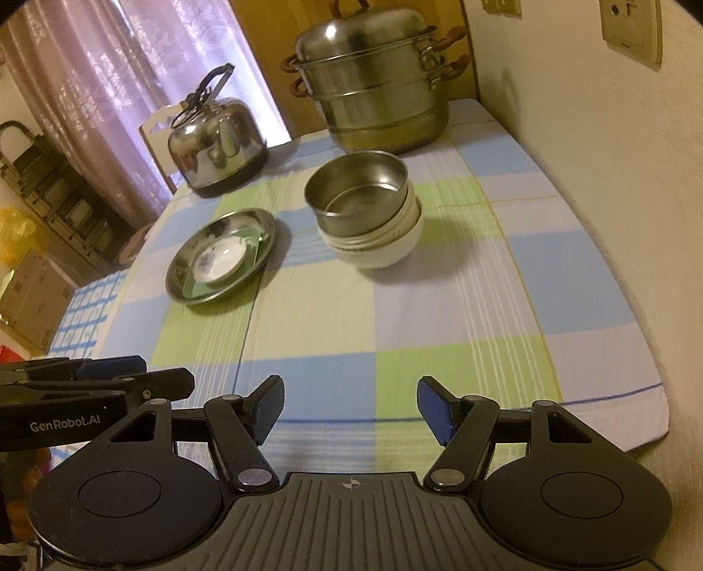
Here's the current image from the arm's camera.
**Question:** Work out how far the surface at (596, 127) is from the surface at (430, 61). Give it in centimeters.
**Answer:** 30.7 cm.

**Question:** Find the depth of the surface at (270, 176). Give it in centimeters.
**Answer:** 67.3 cm.

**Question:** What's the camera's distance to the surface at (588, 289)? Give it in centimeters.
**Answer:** 29.3 cm.

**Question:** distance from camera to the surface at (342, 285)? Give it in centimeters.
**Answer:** 40.8 cm.

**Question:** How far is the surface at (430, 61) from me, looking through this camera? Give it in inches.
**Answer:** 16.9 in.

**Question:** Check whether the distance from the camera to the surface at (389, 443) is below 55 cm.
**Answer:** Yes.

